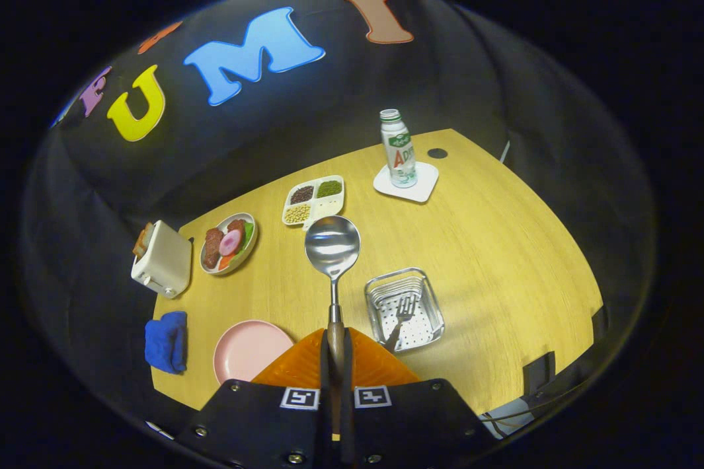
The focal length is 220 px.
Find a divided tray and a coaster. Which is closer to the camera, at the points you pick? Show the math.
Divided tray: at (314, 200), depth ≈ 51.8 cm
Coaster: at (420, 187), depth ≈ 43.0 cm
Comparison: 43.0 < 51.8
Closer: coaster
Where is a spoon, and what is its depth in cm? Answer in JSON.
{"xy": [332, 264], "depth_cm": 14.9}
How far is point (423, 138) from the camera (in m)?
0.56
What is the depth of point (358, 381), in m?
0.08
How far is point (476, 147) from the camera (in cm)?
46.1
